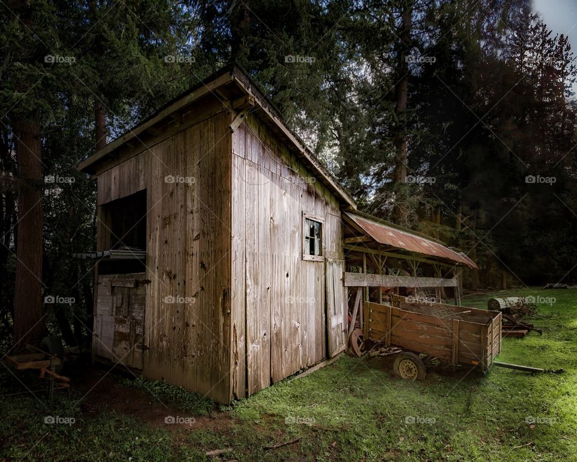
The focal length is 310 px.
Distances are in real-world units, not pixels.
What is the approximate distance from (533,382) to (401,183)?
1343 centimetres

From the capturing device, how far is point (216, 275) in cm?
532

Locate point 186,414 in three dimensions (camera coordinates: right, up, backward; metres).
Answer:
(-1.62, -2.90, -4.93)

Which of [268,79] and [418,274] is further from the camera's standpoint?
[418,274]

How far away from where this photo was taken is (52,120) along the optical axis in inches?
263

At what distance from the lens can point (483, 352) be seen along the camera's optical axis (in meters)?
6.22

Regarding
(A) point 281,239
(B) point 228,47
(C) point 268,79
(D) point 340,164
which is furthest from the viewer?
(D) point 340,164

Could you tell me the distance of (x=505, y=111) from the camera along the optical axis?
73.7ft

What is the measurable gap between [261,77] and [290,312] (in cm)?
920

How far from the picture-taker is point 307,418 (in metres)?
4.97

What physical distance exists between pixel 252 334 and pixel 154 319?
226 centimetres

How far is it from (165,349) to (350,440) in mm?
3745

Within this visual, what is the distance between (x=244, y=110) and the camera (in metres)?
5.60

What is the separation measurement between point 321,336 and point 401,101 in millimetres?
17404

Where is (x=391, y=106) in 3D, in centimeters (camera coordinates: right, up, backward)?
(633, 762, -1911)

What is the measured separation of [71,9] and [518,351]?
15197 millimetres

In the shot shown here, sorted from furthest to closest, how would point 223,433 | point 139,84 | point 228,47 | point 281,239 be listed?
point 228,47 > point 139,84 > point 281,239 > point 223,433

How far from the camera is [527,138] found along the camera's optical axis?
21875 millimetres

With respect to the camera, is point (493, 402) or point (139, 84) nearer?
point (493, 402)

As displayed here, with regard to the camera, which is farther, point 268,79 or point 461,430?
point 268,79

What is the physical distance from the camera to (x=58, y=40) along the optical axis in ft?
20.7

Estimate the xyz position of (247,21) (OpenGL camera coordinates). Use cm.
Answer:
(-172, 883, -1316)

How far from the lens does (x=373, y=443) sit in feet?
14.6
